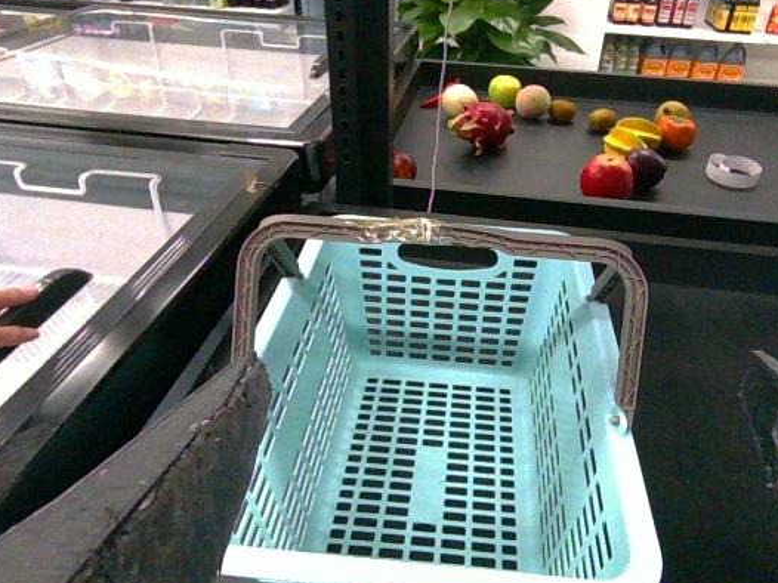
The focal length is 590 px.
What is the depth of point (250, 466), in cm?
9.4
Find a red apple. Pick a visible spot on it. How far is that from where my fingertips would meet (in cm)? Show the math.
Where the fingertips would meet: at (500, 365), depth ≈ 10.2 cm
Red apple: at (607, 176), depth ≈ 108.7 cm
Forward = object depth - fingertip depth = 108.7 - 10.2 = 98.5 cm
Right of the fingertips ≈ 29.6 cm
Down from the fingertips ≈ -16.8 cm
Distance = √(forward² + right² + down²) = √(98.5² + 29.6² + (-16.8)²) = 104.2 cm
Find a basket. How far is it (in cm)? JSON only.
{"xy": [448, 457], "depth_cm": 61.7}
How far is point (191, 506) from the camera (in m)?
0.076
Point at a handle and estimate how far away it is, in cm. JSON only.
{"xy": [426, 231], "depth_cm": 40.4}
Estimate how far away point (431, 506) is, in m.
0.567
